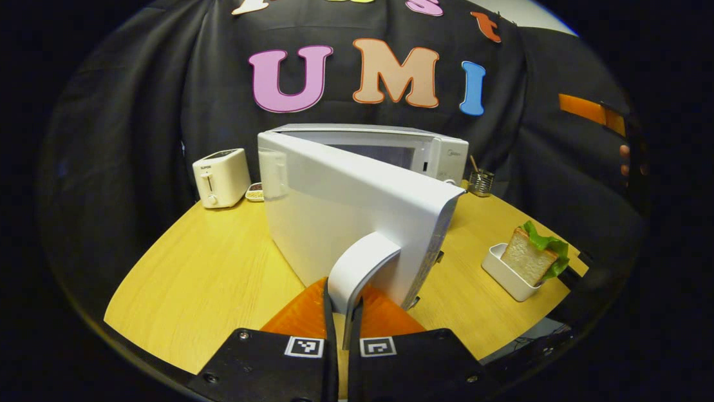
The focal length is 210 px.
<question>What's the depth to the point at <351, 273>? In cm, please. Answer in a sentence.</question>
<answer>In camera coordinates, the point at <351, 273> has a depth of 11.1 cm.</answer>
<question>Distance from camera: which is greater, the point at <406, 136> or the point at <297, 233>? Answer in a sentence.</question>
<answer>Comparing the point at <406, 136> with the point at <297, 233>, the object at greater depth is the point at <406, 136>.</answer>
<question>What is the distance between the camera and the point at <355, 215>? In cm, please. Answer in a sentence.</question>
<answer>Along the camera's viewing axis, the point at <355, 215> is 13.7 cm out.</answer>
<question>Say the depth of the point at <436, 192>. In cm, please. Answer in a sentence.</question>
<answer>The point at <436, 192> lies at roughly 9.8 cm from the camera.</answer>
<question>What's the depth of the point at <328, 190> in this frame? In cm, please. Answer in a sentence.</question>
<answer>As far as I can tell, the point at <328, 190> is 15.5 cm from the camera.</answer>
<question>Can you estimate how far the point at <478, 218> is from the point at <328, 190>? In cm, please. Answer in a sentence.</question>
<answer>Taking depth into account, the point at <328, 190> and the point at <478, 218> are 55.8 cm apart.</answer>
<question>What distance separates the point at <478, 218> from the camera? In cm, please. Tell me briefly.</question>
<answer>The depth of the point at <478, 218> is 54.6 cm.</answer>
